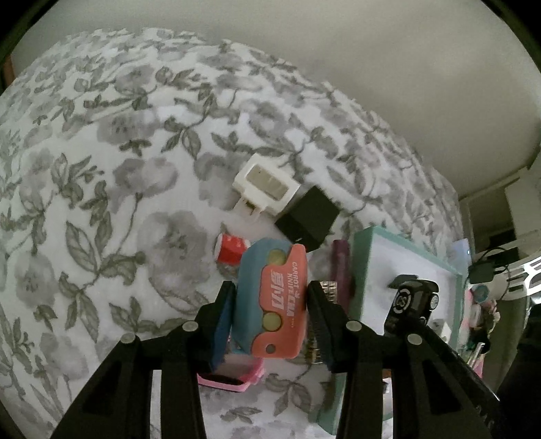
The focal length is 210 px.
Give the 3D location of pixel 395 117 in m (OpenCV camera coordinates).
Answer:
(0.284, -0.240, 0.383)

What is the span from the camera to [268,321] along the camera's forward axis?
98 mm

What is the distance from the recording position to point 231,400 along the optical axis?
13.3 cm

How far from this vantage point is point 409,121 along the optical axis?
1.239 feet

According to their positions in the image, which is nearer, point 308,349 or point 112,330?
point 112,330

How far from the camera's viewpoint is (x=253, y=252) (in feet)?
0.390

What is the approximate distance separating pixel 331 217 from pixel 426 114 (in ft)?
1.360

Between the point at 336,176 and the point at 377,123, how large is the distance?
0.214 metres

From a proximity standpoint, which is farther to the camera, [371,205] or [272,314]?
[371,205]

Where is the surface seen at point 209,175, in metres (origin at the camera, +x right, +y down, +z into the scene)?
(-0.059, -0.043, 0.195)

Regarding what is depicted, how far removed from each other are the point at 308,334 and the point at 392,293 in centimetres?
13.1

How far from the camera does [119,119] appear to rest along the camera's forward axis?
16.8cm

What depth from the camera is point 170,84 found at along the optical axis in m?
0.218

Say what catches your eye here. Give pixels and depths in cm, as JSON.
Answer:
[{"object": "box", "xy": [361, 265], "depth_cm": 19.9}, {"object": "white plug adapter", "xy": [265, 184], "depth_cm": 18.5}, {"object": "car", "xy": [413, 296], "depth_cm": 11.9}, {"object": "black charger cube", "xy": [308, 217], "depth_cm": 18.5}]

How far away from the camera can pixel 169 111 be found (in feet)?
0.647

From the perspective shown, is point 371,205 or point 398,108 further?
point 398,108

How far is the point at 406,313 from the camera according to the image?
117 millimetres

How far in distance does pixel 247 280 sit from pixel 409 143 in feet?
1.559
